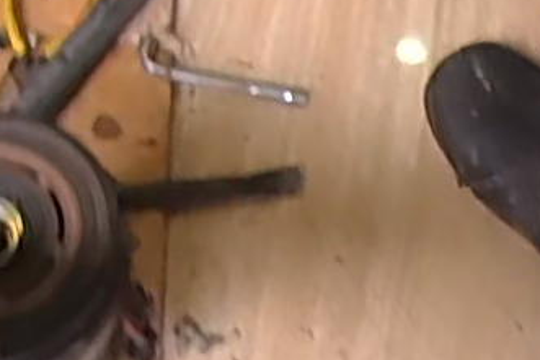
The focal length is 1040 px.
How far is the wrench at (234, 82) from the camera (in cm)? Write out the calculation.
Opposite edges: (138, 45), (306, 106)
True span across the view: about 12.0 cm
Apparent span = sqrt((306 - 138)^2 + (106 - 45)^2) = 179 px
Distance = focal length * true span / apparent span = 1040 * 12.0 / 179 = 69.7 cm
